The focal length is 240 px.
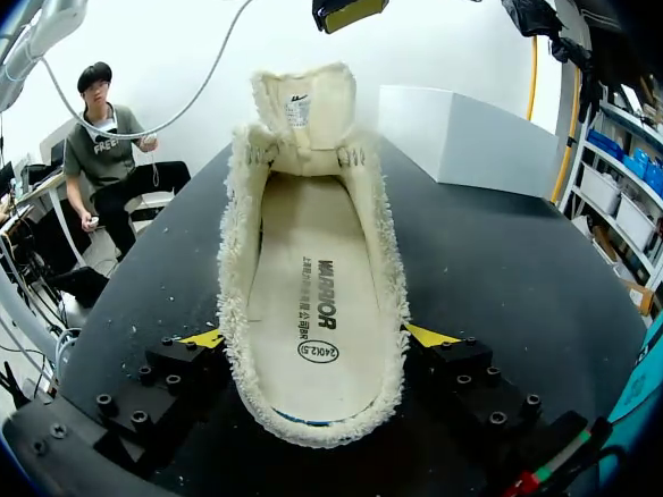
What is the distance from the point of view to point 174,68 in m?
0.906

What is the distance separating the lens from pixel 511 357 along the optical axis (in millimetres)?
113

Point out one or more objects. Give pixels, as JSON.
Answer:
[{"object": "short cream fabric tongue", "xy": [303, 104]}]

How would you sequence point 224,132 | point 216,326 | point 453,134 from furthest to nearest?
point 224,132, point 453,134, point 216,326

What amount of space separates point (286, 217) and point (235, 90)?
1416 millimetres

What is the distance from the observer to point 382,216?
0.122 m

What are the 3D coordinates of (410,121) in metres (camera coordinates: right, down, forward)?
(0.153, -0.240, 0.395)

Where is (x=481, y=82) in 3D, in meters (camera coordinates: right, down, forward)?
(0.988, -1.063, 1.038)

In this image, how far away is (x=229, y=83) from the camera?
42.22 inches

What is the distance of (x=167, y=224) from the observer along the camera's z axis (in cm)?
21.8

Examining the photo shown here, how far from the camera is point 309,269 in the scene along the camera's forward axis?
0.437 ft

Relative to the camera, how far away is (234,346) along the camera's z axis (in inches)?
3.19

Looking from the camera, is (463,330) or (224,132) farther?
(224,132)

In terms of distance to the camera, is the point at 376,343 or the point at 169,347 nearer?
the point at 169,347

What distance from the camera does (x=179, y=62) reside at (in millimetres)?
894

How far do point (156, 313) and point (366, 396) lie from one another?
0.473 feet

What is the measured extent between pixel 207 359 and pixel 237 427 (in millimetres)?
47

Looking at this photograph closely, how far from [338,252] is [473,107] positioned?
30.6 centimetres
